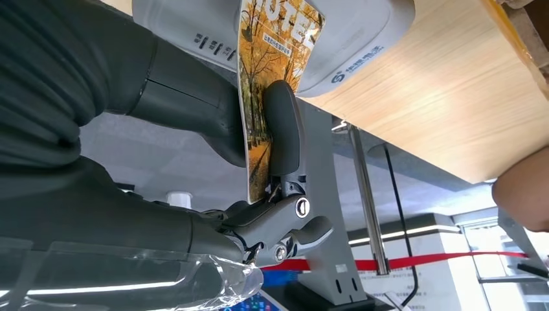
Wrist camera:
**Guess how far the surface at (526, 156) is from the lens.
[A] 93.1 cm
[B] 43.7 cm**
B

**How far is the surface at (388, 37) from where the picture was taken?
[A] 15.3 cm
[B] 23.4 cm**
A

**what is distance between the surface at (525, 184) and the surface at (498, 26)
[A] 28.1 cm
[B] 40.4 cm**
B

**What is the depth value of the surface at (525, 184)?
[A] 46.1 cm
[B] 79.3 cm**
A

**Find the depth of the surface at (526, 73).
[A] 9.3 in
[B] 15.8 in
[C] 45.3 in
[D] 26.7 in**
A

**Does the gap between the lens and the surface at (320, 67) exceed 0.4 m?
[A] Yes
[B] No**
B

